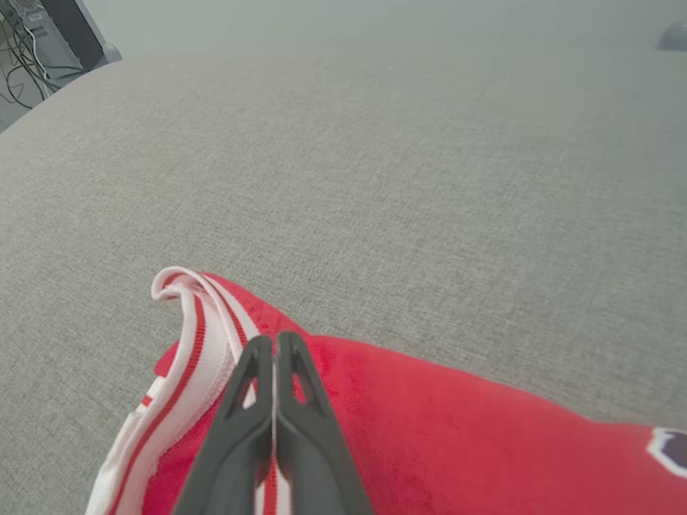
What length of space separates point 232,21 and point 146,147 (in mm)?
476

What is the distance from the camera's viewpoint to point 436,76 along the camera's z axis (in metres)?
0.294

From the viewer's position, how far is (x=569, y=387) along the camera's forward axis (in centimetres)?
14.9

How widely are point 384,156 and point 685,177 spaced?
124 mm

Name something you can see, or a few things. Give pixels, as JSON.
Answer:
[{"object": "garment", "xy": [462, 456]}]

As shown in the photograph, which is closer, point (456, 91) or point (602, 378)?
point (602, 378)

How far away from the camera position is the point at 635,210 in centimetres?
19.1

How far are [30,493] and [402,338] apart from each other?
15.8 centimetres

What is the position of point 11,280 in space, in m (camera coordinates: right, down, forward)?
(-0.202, 0.014, 0.246)

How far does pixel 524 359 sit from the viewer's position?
0.514 ft

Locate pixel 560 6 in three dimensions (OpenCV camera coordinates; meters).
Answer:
(0.227, -0.266, 0.520)

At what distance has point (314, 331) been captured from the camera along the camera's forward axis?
0.177 metres

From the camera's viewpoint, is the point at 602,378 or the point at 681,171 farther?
the point at 681,171

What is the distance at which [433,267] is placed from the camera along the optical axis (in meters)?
0.188

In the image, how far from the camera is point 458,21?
0.574 m

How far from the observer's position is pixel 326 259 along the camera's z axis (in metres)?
0.201

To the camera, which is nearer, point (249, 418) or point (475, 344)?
point (249, 418)

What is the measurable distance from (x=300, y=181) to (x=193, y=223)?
0.062 meters
